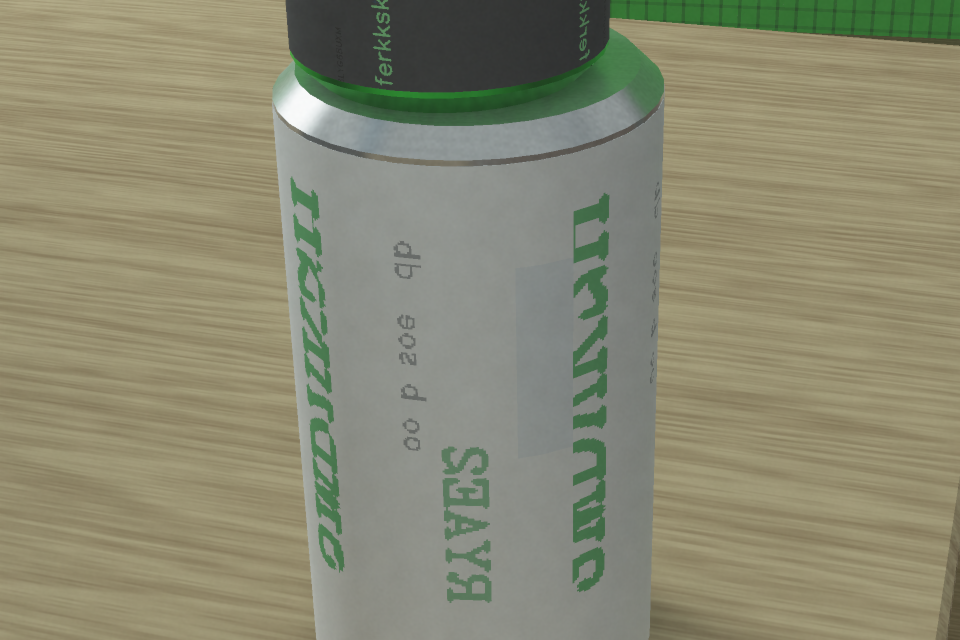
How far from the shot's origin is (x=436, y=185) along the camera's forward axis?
276mm

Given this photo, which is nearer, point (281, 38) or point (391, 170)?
point (391, 170)

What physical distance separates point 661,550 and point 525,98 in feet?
0.448

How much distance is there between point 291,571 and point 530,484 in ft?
0.310

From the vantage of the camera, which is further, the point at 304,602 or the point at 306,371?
the point at 304,602

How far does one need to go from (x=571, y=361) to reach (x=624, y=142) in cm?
3.7

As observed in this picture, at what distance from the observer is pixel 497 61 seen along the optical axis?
27.3 centimetres

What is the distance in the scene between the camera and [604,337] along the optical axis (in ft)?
0.977

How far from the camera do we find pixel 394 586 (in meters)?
0.316

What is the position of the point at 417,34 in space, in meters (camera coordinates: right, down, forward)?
(-0.009, -0.043, 0.270)

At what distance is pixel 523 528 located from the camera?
0.307 meters

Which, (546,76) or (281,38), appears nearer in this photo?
(546,76)

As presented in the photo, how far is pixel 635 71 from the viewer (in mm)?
294

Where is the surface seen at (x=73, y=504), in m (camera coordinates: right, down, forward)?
(-0.092, 0.042, 0.405)

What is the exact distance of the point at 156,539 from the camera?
0.392 m

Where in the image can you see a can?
[477, 356]

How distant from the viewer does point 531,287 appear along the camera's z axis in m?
0.286

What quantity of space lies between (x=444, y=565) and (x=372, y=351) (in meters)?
0.042
